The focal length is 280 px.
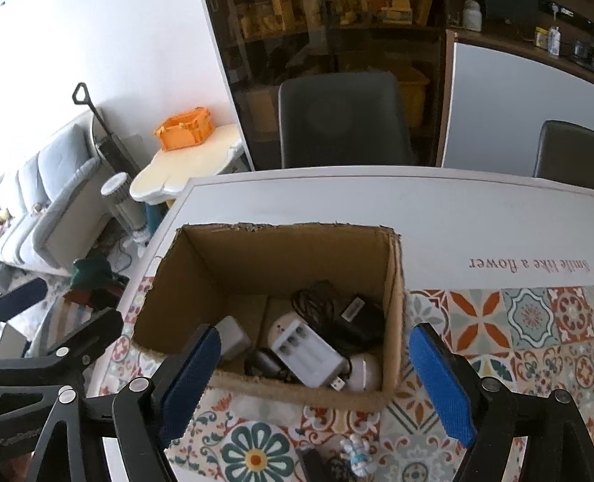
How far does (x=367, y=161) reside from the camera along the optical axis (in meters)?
0.831

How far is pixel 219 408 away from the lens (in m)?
0.304

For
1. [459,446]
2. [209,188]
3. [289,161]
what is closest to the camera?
[459,446]

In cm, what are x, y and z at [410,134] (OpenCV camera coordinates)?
(49.2, -47.7, 110.4)

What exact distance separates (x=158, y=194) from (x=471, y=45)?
139.1 cm

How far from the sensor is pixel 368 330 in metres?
0.298

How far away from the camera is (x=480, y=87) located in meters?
0.698

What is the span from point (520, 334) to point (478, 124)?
0.841m

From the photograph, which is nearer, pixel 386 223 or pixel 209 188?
pixel 386 223

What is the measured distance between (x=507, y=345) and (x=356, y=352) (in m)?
0.213

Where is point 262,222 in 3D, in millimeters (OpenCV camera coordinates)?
(-64, -34, 514)

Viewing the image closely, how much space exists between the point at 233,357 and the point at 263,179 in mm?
398

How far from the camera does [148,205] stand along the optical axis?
4.318 ft

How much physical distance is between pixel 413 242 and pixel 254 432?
1.186 ft

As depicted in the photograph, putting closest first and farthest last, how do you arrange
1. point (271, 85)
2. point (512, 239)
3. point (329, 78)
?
point (512, 239) < point (329, 78) < point (271, 85)

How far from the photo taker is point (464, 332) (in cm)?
30.7

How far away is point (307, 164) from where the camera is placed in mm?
868

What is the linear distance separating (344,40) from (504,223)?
2.911ft

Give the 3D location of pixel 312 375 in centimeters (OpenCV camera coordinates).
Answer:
(1.5, 13.8, 26.4)

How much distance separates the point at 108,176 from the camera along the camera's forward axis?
1.669 metres

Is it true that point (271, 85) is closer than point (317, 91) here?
No

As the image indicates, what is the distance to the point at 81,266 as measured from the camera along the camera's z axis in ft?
1.441
